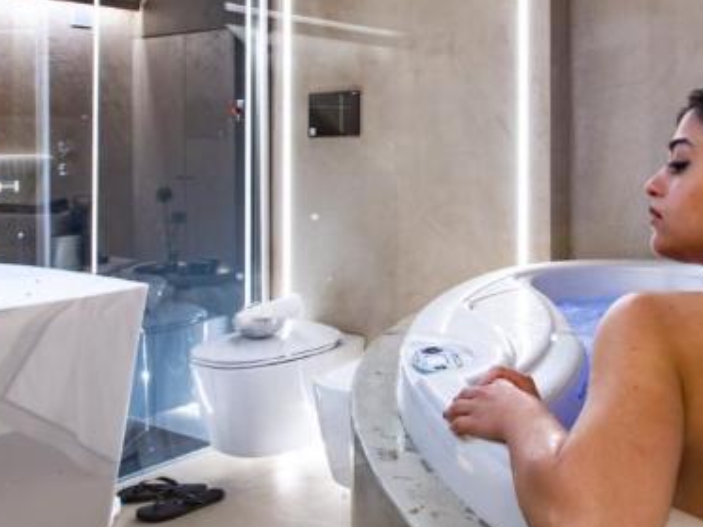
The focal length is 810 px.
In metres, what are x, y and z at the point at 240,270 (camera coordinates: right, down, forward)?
(-0.38, 0.00, 3.09)

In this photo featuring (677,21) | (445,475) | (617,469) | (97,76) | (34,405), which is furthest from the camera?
(97,76)

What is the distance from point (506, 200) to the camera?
2.46 meters

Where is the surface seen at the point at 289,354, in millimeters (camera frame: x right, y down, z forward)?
(-156, 247, 2449)

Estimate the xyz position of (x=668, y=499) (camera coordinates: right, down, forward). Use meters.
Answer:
(0.25, 0.19, 0.64)

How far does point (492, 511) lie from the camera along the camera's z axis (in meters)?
0.75

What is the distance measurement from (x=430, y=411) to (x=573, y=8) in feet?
5.94

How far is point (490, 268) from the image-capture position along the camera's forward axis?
2516 millimetres

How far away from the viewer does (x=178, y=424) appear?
2798 millimetres

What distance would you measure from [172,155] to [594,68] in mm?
1464

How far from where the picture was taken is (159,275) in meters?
2.88

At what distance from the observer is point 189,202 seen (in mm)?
2954

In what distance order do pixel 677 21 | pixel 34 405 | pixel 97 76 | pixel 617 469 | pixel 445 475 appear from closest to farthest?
1. pixel 617 469
2. pixel 445 475
3. pixel 34 405
4. pixel 677 21
5. pixel 97 76

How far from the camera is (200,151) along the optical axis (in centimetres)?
296

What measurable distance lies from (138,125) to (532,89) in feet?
4.15

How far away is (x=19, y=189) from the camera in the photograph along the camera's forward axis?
83.2 inches

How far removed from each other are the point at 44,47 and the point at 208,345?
947 mm

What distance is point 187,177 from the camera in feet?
9.65

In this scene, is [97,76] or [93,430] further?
[97,76]

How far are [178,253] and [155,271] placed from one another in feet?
0.37

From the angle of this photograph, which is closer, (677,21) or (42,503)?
(42,503)

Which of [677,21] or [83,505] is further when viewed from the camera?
[677,21]

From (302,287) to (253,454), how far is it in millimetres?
694
